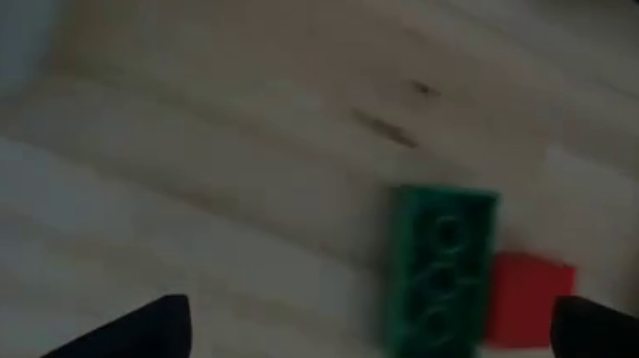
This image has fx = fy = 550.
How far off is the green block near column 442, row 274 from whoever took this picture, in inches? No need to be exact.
I'd say 8in.
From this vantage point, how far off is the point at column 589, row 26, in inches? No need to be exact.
The camera is 9in from the point at column 589, row 26.
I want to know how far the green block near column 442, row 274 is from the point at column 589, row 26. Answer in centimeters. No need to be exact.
12cm
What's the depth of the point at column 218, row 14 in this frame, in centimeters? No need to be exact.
20cm or so.
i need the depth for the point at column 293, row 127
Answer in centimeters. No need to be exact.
Depth: 20cm.
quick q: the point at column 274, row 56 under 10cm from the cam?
no
